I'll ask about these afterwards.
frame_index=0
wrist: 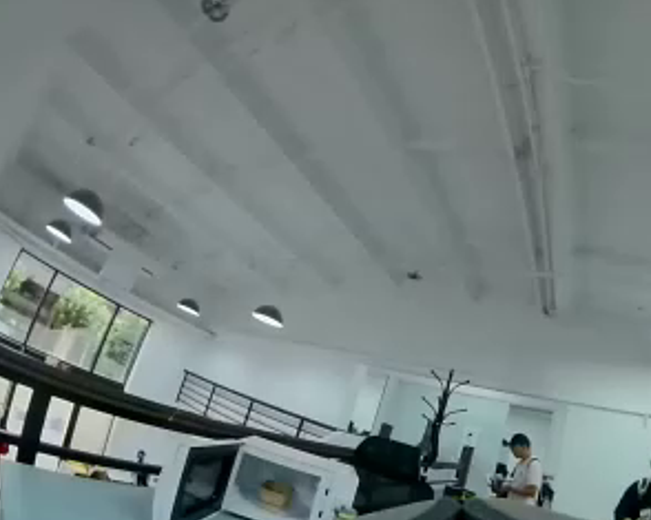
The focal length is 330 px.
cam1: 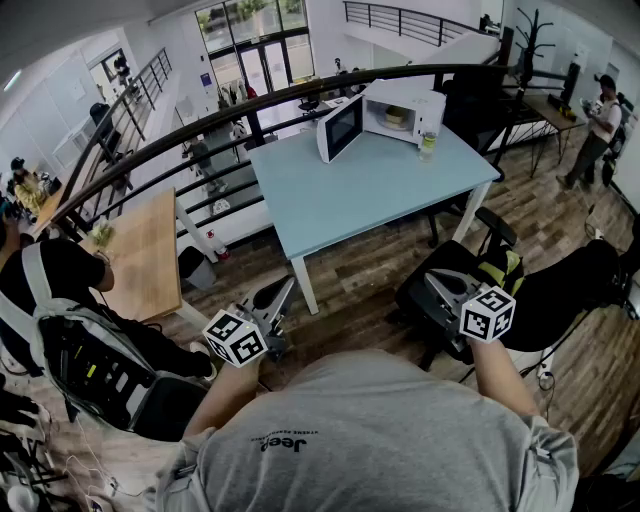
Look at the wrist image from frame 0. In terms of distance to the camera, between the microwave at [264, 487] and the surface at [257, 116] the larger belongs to the surface at [257, 116].
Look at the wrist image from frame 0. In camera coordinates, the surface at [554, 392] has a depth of 3.5 meters.
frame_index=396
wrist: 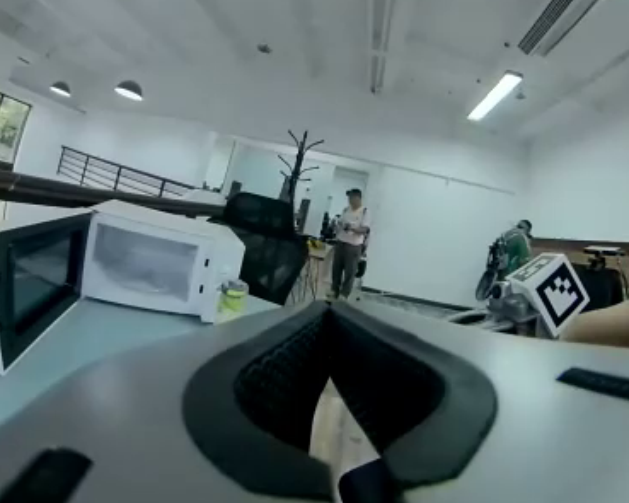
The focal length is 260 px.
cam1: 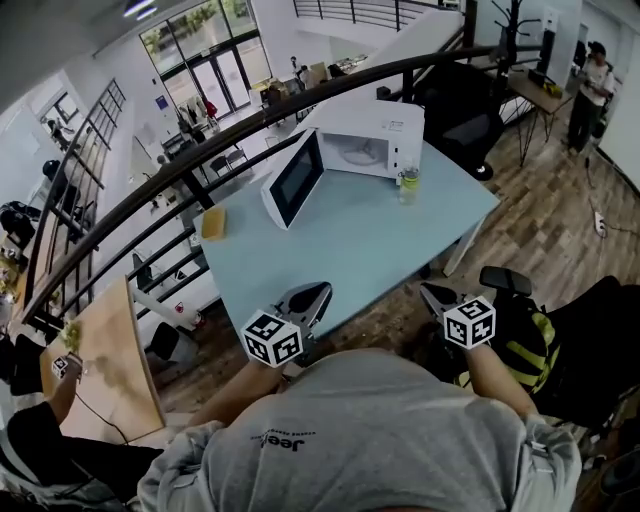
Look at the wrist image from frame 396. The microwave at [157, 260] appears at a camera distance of 0.8 meters.
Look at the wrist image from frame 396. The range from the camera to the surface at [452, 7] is 1.7 meters.
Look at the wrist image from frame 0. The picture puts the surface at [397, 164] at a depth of 3.5 meters.
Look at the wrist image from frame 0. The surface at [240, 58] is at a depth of 3.2 meters.
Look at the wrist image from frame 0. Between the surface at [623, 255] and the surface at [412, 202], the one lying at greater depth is the surface at [412, 202].
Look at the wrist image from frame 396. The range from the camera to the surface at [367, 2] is 2.0 meters.
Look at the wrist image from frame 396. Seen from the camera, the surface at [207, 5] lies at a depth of 2.5 meters.
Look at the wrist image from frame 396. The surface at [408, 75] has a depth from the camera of 3.3 meters.
